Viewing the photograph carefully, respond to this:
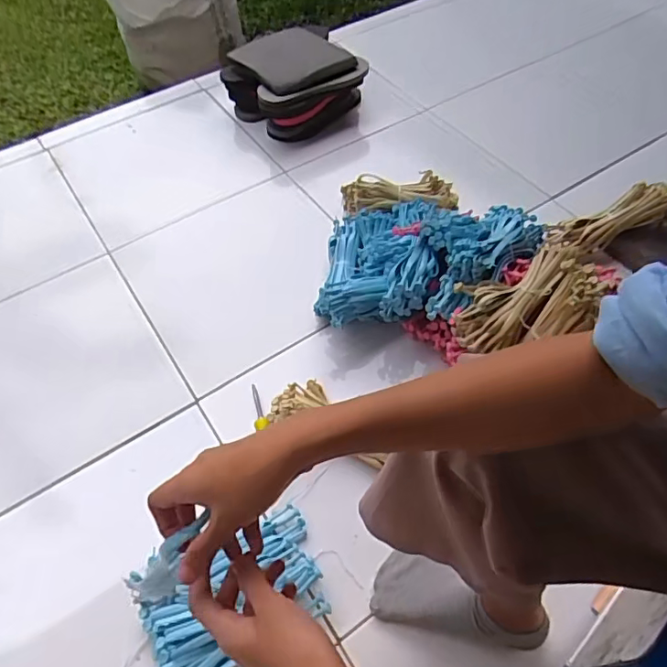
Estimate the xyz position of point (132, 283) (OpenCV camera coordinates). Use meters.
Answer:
(-0.398, -0.100, 1.083)

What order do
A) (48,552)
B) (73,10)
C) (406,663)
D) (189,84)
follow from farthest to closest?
(73,10)
(189,84)
(48,552)
(406,663)

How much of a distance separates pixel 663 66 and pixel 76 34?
1.933 metres

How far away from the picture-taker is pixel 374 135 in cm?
119.2

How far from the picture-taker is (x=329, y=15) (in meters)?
1.964

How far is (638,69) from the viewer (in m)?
1.492

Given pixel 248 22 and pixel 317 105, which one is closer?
pixel 317 105

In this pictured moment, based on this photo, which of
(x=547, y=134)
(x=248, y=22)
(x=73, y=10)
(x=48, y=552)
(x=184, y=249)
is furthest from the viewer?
(x=73, y=10)

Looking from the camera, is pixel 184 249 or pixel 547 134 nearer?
pixel 184 249

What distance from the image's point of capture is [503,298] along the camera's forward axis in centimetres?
70.9

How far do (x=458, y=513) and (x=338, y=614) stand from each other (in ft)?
1.105

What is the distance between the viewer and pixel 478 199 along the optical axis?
5.095 feet

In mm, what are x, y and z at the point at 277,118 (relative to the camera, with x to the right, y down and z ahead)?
(-118, -456, 1141)

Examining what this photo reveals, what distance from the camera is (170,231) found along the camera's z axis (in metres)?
1.051

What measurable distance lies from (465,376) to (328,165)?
938 millimetres

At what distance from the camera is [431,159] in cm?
137.8

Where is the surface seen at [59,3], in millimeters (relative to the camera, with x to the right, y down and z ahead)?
(-1030, -1242, 2053)

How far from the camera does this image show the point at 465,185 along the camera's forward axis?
59.00 inches

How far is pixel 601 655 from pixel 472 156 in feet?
3.976

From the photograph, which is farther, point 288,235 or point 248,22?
point 248,22

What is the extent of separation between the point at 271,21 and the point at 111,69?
1.852 ft

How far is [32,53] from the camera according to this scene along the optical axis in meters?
1.858

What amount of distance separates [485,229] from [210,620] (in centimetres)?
66.8
